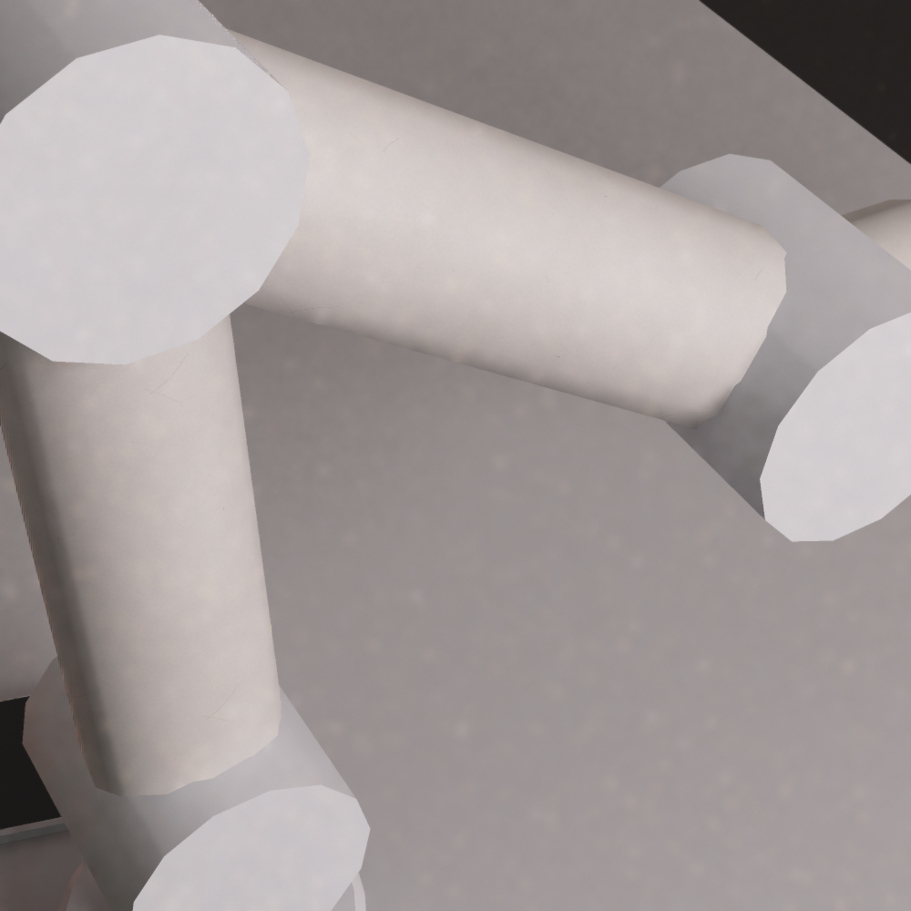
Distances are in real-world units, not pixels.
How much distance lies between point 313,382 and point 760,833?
352mm

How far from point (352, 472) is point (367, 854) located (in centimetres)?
23.1

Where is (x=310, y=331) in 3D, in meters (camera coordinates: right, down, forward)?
(-0.078, -0.067, 1.036)

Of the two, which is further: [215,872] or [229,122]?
[215,872]

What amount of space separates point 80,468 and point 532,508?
43.4 cm

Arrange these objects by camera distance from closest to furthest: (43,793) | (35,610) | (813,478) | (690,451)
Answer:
(813,478) → (43,793) → (35,610) → (690,451)

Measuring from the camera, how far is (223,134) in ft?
1.485

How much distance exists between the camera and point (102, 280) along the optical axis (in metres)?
0.459

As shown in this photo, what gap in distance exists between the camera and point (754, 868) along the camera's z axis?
775 millimetres

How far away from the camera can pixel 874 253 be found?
596 millimetres

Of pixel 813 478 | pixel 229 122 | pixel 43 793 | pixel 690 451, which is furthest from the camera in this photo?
pixel 690 451

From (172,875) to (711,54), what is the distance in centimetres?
79.7

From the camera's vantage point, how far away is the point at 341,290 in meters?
0.507

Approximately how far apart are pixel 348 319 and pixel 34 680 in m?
0.389

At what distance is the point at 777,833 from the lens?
78.8cm

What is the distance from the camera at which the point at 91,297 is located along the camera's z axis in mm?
461

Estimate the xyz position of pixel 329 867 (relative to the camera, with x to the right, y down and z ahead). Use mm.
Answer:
(-43, 141, 655)

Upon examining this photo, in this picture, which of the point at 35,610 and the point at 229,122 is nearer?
the point at 229,122

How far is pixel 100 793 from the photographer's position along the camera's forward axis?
0.633 metres

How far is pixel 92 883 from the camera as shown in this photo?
0.727 m

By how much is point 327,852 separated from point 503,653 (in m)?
0.227

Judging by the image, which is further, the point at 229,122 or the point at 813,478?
the point at 813,478

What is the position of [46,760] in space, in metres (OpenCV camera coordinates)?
(-0.141, 0.105, 0.662)
